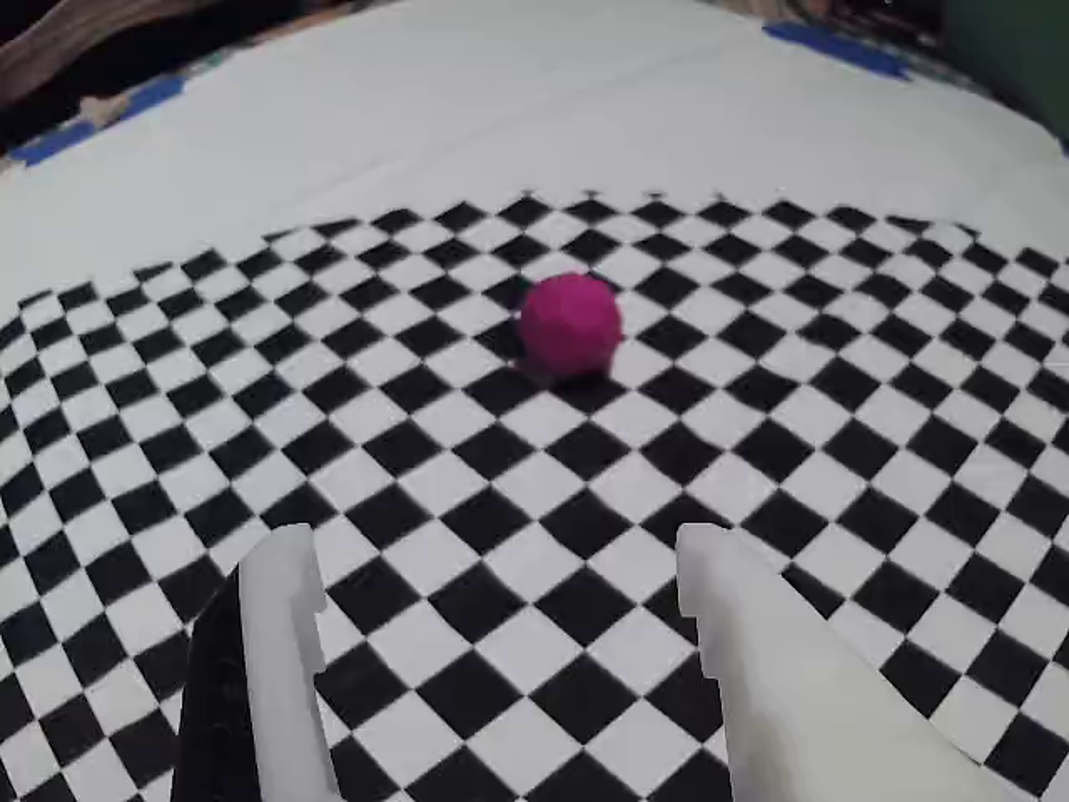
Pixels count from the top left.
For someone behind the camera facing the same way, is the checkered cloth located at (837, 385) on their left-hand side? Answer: no
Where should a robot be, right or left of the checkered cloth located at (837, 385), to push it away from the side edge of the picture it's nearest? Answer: right
